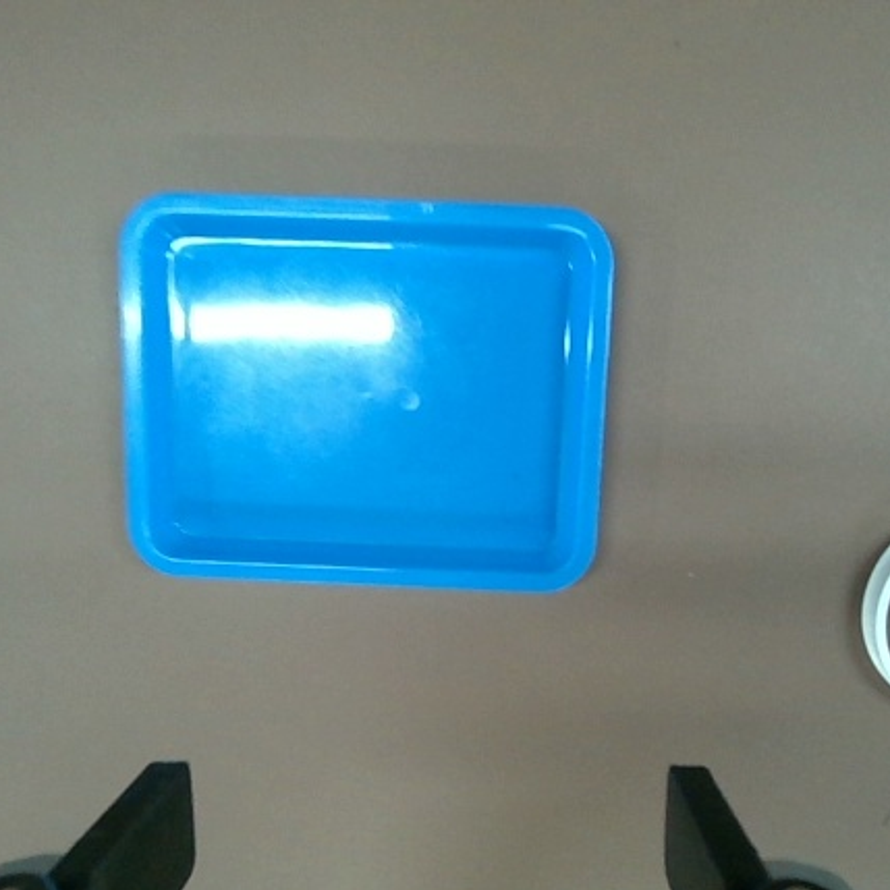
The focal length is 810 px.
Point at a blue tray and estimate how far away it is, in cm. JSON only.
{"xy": [364, 382], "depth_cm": 57.9}
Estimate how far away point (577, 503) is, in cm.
57.1
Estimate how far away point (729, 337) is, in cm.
57.4
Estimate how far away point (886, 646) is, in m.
0.588
